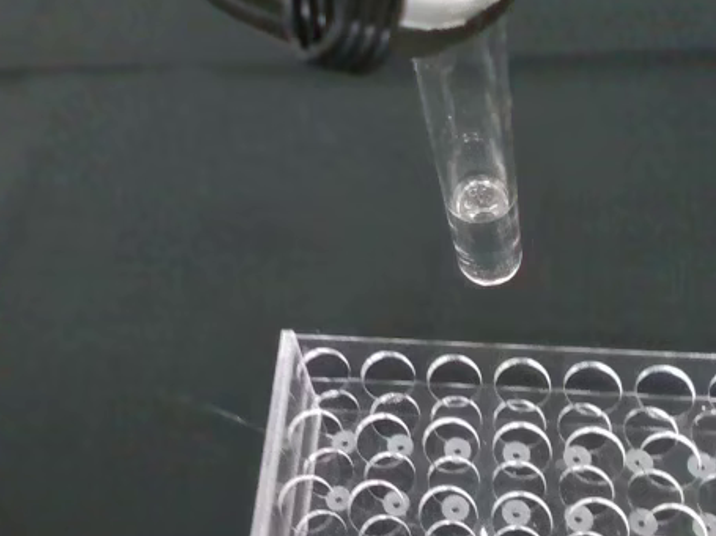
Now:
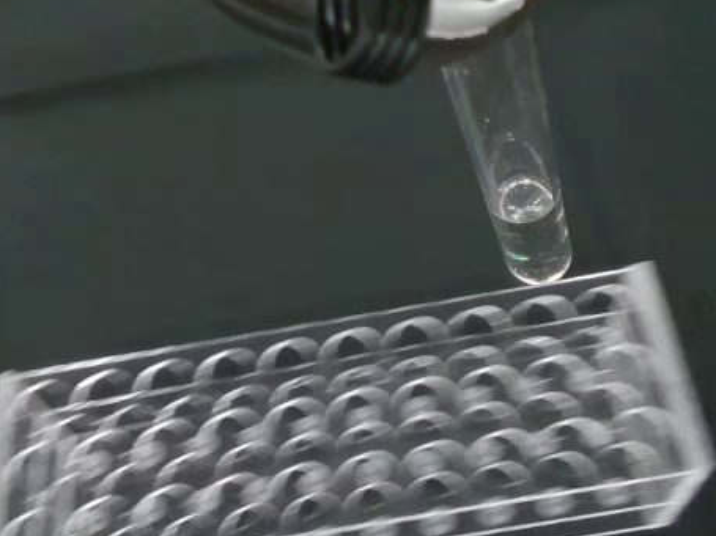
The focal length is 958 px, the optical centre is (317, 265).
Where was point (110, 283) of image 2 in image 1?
[387, 264]
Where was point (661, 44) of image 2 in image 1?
out of view
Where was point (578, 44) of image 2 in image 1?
out of view
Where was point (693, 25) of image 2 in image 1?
out of view
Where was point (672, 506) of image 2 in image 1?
out of view
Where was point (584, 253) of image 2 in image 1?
out of view
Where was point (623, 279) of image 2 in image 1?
out of view
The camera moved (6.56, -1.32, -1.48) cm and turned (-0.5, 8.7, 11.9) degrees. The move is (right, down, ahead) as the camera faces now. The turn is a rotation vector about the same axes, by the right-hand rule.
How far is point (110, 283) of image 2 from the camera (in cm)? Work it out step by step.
Same point in image 1: (387, 264)
Lens distortion: small
With the camera's turn undone = (387, 264) rotated by (0.5, -8.7, -11.9) degrees = (240, 256)
Parallax in x = 240 − 110 = 130 px
Pixels from centre = 240 − 317 = -77 px
Depth = (focal length × move right − pixels from centre × move ahead) ÷ parallax = (958 × 6.56 − (-77) × (-1.48)) ÷ 130 = (6284.48 − 113.96) ÷ 130 = 6170.52 ÷ 130 = 47.5 cm
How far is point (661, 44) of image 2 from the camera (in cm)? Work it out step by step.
Same point in image 1: out of view, so can't triangulate
Estimated depth ≈ 51.0 cm
